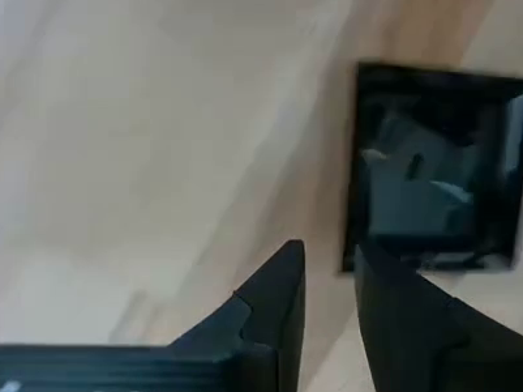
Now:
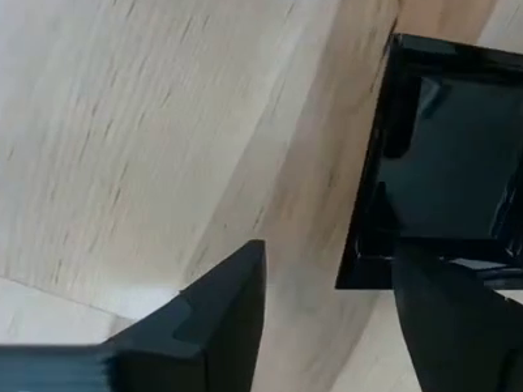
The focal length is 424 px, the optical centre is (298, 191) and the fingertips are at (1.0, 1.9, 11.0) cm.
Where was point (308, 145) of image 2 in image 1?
[309, 152]
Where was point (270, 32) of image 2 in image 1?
[280, 60]
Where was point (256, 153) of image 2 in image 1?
[265, 158]
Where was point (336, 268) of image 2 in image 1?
[340, 254]
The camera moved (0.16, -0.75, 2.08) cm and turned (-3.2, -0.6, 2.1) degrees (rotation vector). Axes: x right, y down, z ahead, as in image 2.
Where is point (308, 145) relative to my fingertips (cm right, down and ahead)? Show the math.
In image 1: (309, 152)
Lens distortion: small
With the camera's turn undone = (309, 152) rotated by (3.2, 0.6, -2.1) degrees = (312, 127)
Parallax in y = 127 − 145 = -18 px
Pixels from centre = 127 − 191 = -64 px
Depth = (focal length × move down − pixels from centre × move ahead) ÷ parallax = (424 × (-0.75) − (-64) × 2.08) ÷ (-18) = (-318 − (-133.12)) ÷ (-18) = -184.88 ÷ (-18) = 10.3 cm
Right of the camera = (x − centre x) × depth ÷ focal length = (308 − 298) × 10.3 ÷ 424 = 0.2 cm
Down from the camera = (y − centre y) × depth ÷ focal length = (145 − 191) × 10.3 ÷ 424 = -1.1 cm
Offset = (right, down, depth) − fingertips = (0.2, -1.1, 10.3) − (1.0, 1.9, 11.0) = (-0.8, -3.0, -0.7) cm
Between the fingers? no
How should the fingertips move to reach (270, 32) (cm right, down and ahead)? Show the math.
In image 1: (280, 60)
Lens distortion: small
With the camera's turn undone = (280, 60) rotated by (3.2, 0.6, -2.1) degrees = (279, 34)
Parallax in x = 279 − 270 = 9 px, too small to triangulate
Estimated depth ≈ 10.3 cm
Right of the camera = (x − centre x) × depth ÷ focal length = (270 − 298) × 10.3 ÷ 424 = -0.7 cm
Down from the camera = (y − centre y) × depth ÷ focal length = (32 − 191) × 10.3 ÷ 424 = -3.9 cm
Offset = (right, down, depth) − fingertips = (-0.7, -3.9, 10.3) − (1.0, 1.9, 11.0) = (-1.7, -5.8, -0.7) cm
Between the fingers? no
